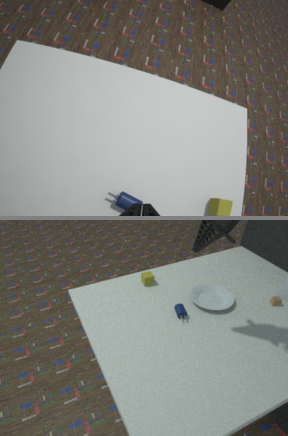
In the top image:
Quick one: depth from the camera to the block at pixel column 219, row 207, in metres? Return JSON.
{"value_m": 0.367}
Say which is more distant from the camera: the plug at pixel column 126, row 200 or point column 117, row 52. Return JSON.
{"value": "point column 117, row 52"}
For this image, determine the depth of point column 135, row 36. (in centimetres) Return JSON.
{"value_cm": 149.1}
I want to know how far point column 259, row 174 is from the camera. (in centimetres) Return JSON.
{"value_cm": 135.3}
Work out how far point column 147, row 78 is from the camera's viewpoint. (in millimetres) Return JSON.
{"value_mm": 475}
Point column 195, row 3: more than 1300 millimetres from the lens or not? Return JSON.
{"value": true}
